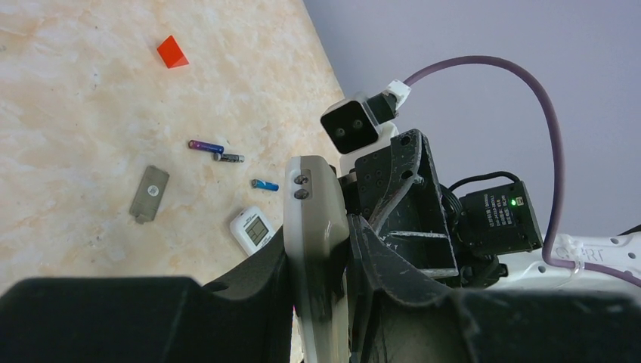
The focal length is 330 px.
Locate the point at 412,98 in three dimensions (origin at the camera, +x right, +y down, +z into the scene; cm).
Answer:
(19.3, -18.5, 72.8)

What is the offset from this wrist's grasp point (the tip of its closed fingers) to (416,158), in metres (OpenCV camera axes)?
(0.060, -0.035, 0.066)

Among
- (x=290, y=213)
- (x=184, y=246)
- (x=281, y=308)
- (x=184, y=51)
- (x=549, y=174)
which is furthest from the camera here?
(x=549, y=174)

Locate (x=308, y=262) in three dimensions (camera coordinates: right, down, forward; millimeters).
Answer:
(-5, 25, 102)

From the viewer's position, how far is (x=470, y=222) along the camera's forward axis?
0.894ft

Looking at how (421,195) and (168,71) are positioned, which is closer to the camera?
(421,195)

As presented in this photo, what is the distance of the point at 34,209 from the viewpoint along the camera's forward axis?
256 mm

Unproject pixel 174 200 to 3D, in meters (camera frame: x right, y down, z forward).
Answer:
(-0.164, 0.021, 0.352)

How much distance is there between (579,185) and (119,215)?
30.46 inches

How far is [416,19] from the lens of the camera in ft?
2.179

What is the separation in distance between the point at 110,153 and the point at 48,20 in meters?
0.133

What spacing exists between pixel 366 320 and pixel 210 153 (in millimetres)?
362

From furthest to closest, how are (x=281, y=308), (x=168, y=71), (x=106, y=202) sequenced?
(x=168, y=71) → (x=106, y=202) → (x=281, y=308)

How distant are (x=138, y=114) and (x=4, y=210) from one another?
144 mm

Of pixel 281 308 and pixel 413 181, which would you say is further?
pixel 413 181

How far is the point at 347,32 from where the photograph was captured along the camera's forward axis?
0.738 meters

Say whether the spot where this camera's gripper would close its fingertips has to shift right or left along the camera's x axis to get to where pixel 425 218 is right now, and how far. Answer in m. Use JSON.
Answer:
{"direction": "right", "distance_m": 0.065}

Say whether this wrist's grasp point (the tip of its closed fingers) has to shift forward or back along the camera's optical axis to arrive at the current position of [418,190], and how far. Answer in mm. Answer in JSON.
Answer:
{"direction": "forward", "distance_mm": 70}

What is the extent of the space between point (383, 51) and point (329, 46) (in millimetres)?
130

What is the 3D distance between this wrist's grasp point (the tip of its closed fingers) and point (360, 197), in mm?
99

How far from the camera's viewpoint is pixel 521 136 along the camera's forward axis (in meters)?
0.656

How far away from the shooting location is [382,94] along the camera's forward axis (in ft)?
0.899

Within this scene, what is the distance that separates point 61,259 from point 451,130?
69.0 cm

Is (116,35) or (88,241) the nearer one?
(88,241)

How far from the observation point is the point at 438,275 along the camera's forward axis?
0.190m

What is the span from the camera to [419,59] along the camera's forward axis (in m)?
0.689

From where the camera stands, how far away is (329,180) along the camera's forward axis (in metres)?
0.116
